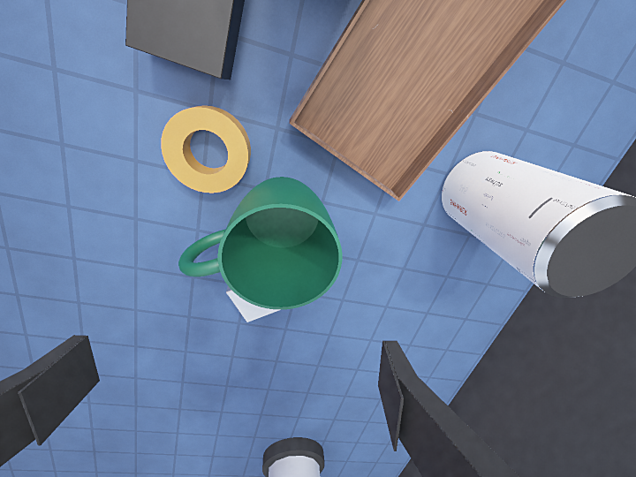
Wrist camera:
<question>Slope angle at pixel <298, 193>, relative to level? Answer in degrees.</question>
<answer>88</answer>
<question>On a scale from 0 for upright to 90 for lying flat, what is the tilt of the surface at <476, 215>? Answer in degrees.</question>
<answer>0</answer>
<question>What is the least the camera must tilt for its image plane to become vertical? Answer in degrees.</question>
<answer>62</answer>
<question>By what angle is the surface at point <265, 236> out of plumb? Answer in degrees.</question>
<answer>90</answer>
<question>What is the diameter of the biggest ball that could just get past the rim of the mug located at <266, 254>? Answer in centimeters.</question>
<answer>7.5</answer>
